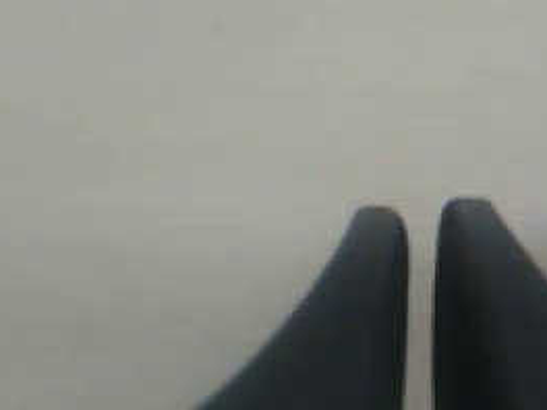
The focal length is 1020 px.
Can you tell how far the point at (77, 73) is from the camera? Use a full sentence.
The camera sees the point at (77, 73) at a depth of 49.1 cm.
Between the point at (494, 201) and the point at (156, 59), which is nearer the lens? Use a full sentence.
Of the two, the point at (156, 59) and the point at (494, 201), the one nearest the camera is the point at (494, 201).
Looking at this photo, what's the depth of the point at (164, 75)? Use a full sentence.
The point at (164, 75) appears at a camera distance of 48.3 cm.
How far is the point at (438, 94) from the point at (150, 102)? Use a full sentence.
The point at (438, 94) and the point at (150, 102) sit about 12.9 cm from each other.
